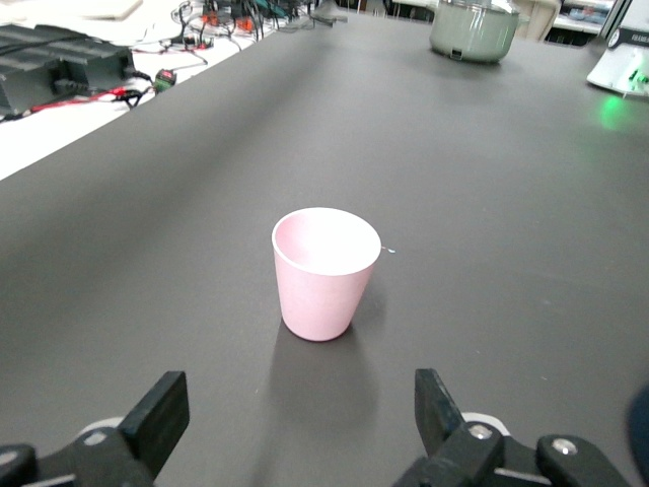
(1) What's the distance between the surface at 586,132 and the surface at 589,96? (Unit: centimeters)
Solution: 32.3
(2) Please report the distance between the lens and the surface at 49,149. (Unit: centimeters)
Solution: 49.1
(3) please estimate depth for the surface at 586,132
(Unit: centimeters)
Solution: 77.4
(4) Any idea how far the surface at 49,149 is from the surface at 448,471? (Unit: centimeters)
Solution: 58.1
